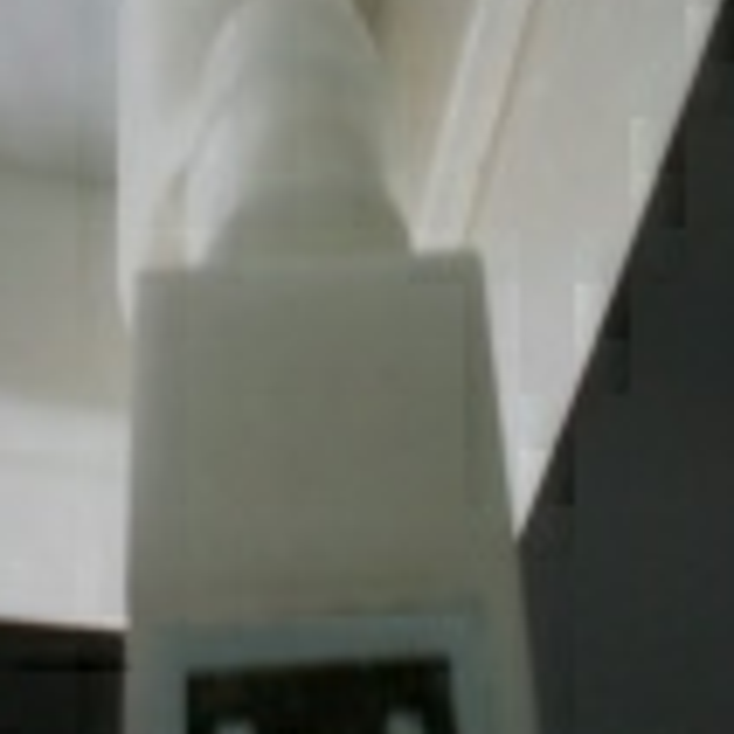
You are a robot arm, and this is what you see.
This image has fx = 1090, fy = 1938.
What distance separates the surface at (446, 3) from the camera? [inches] Roughly 5.2in
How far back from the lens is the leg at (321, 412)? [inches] Roughly 3.2in
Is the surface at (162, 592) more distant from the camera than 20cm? No
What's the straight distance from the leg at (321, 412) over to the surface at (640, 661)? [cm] Roughly 17.5cm
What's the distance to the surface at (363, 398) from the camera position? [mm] Roughly 81mm
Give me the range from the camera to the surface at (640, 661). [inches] Roughly 9.5in
